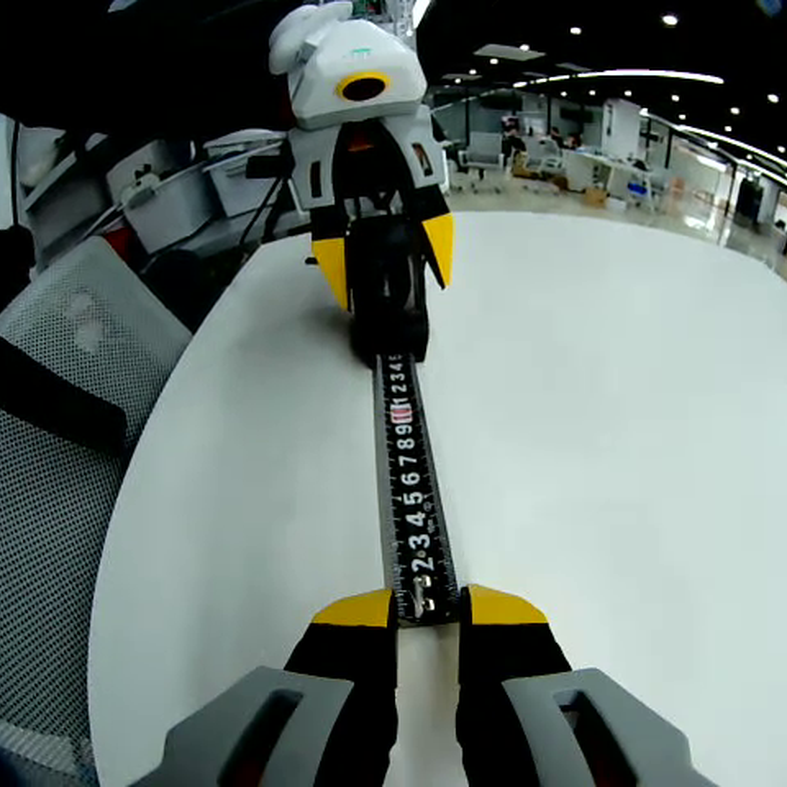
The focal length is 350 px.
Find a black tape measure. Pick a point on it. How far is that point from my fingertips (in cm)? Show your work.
Where the fingertips would meet: at (440, 578), depth ≈ 12.5 cm
Black tape measure: at (410, 499), depth ≈ 14.5 cm
Forward = object depth - fingertip depth = 14.5 - 12.5 = 2.0 cm
Right of the fingertips ≈ -1.2 cm
Down from the fingertips ≈ -2.8 cm
Straight-line distance = √(forward² + right² + down²) = √(2.0² + (-1.2)² + (-2.8)²) = 3.6 cm
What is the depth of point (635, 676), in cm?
9.4
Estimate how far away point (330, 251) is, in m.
0.20
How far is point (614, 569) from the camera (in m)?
0.13
